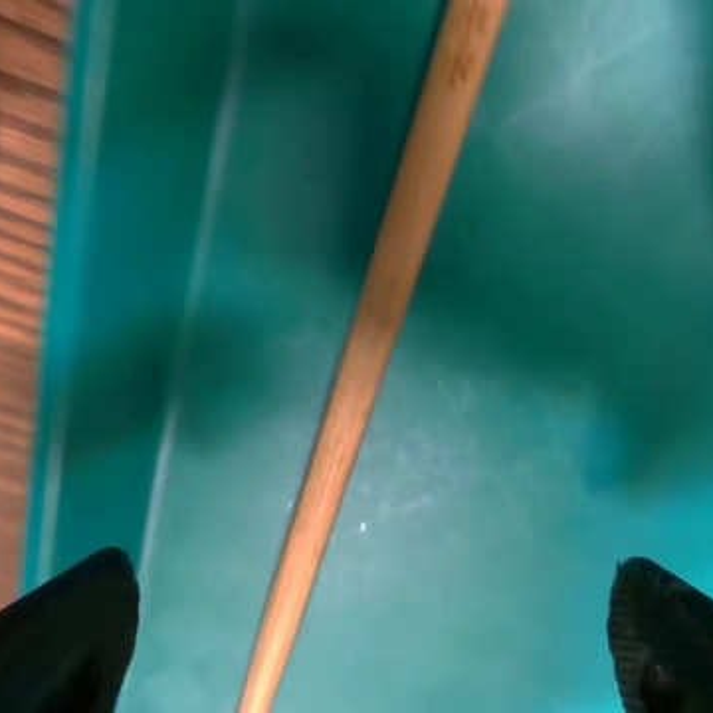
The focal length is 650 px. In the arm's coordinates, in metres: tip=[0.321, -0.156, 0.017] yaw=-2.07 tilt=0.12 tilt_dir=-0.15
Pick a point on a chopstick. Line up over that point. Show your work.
Chopstick: pixel (379, 325)
Spot straight below the gripper: (376, 503)
Gap right in the image ≈ 0.000 m
Gap up in the image ≈ 0.034 m
Image right, in the arm's axes = (cos(yaw), sin(yaw)) = (cos(-2.07), sin(-2.07)) = (-0.479, -0.878)
Image up, in the arm's axes = (-sin(yaw), cos(yaw)) = (0.878, -0.479)
Move = gap right × image right + gap up × image up = 0.000 × (-0.479, -0.878) + 0.034 × (0.878, -0.479) = (0.030, -0.016) m
Target = tip + move = (0.321, -0.156) + (0.030, -0.016) = (0.351, -0.172) m
Distance to move = √(0.030² + (-0.016)²) = 0.034 m
Lined up to begin with (within 0.02 m)? 0.034 ≥ 0.02, so no
